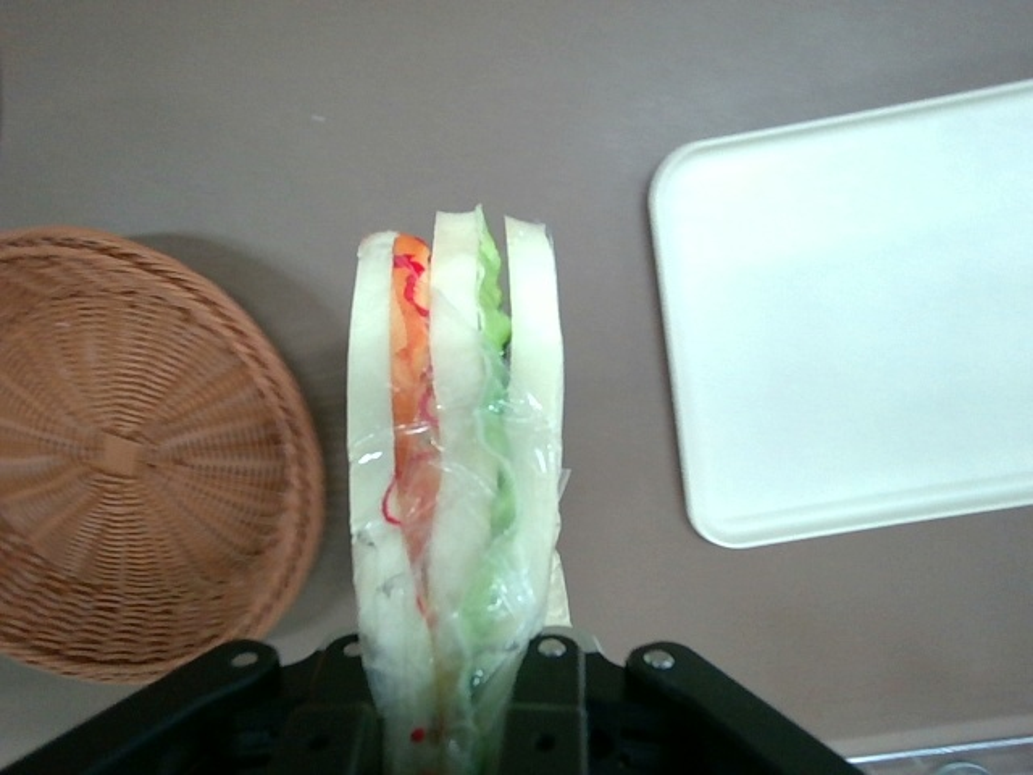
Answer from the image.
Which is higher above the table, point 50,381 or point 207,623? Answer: Point 207,623.
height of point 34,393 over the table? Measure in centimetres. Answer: ~1.6 cm.
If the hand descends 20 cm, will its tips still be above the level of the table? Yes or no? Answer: Yes.
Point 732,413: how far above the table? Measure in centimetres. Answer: ~0.0 cm.
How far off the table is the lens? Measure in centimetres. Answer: ~40.7 cm.
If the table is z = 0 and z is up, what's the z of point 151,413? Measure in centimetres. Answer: ~1.8 cm.
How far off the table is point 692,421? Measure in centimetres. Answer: ~0.0 cm.
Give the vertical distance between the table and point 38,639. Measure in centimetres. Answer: ~4.7 cm.
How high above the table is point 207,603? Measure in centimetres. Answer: ~2.4 cm.
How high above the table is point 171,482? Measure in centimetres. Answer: ~1.8 cm.
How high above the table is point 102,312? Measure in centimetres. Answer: ~1.6 cm.
